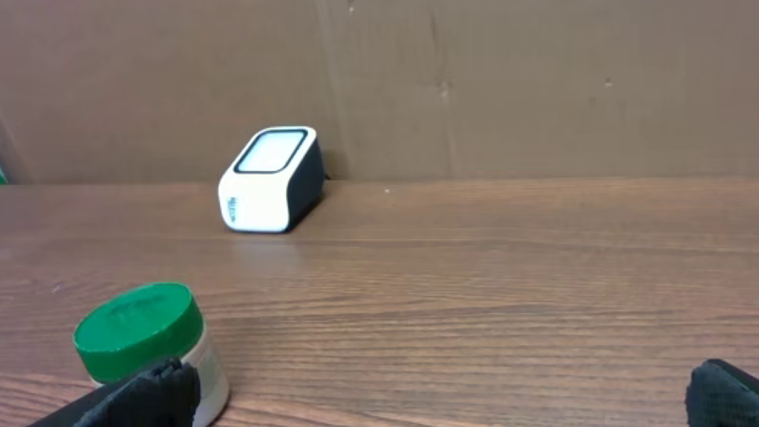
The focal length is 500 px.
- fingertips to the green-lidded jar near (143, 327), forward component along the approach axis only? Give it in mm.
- Estimated 163 millimeters.
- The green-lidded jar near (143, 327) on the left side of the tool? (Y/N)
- Y
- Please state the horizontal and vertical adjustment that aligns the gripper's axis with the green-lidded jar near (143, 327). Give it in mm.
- Go 184 millimeters left and 120 millimeters down.
